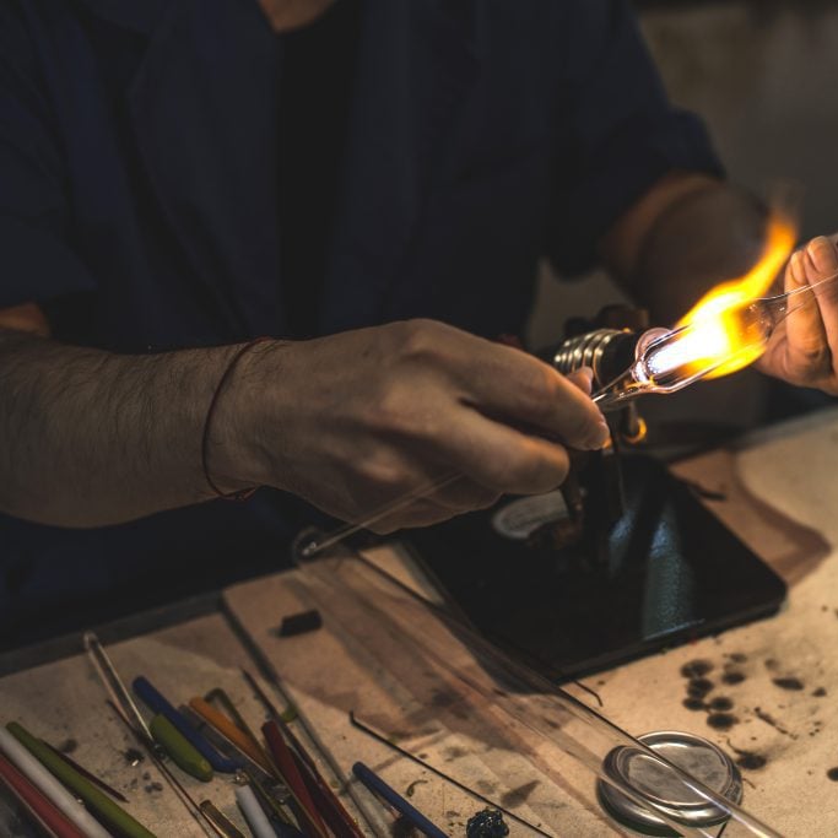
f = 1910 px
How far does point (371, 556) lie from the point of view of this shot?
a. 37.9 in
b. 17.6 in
a. 37.9 in
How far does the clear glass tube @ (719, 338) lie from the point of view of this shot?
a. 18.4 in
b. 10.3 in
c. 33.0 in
c. 33.0 in
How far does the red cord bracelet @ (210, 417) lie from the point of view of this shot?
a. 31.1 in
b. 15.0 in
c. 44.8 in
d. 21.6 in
a. 31.1 in
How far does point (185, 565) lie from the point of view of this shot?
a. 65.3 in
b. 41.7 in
b. 41.7 in
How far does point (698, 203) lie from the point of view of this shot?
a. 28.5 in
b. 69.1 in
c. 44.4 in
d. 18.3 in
c. 44.4 in
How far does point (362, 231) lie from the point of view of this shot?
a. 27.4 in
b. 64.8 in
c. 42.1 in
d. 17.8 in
c. 42.1 in
